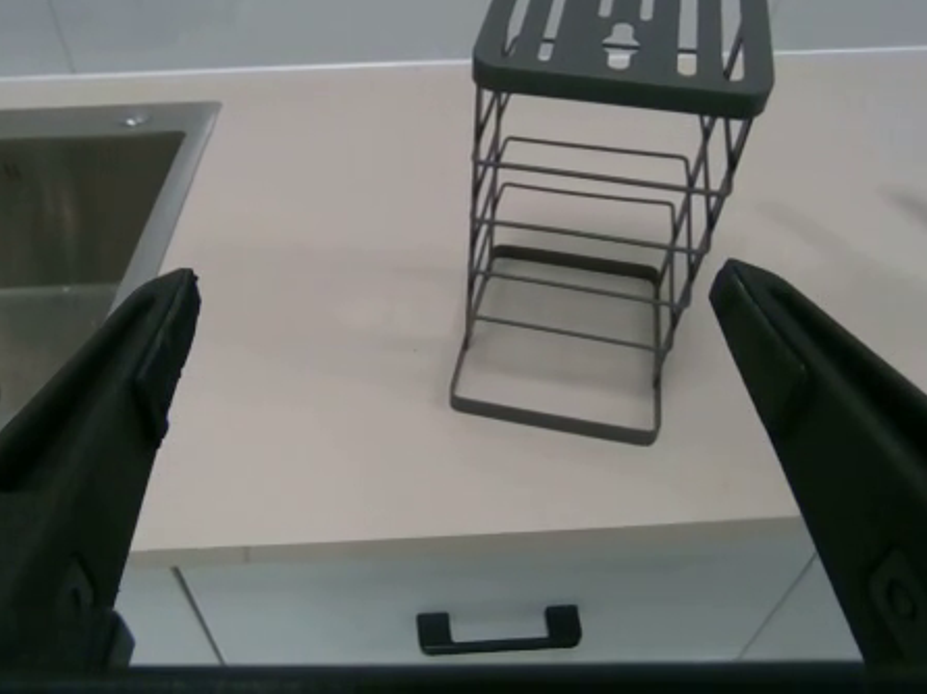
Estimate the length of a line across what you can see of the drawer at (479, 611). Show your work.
Physical span ≈ 35.3 cm
Edge pixels: (206, 629), (785, 592)
Span in the image = √((785 − 206)² + (629 − 592)²) = 580 px
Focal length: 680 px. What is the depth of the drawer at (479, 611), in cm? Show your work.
Distance = focal length × physical span / span in the image = 680 × 35.3 / 580 = 41.4 cm
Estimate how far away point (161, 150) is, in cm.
61.9
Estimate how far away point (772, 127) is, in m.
0.62
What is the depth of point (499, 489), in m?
0.34
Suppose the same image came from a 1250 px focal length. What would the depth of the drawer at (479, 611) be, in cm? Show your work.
Distance = focal length × physical span / span in the image = 1250 × 35.3 / 580 = 76.1 cm
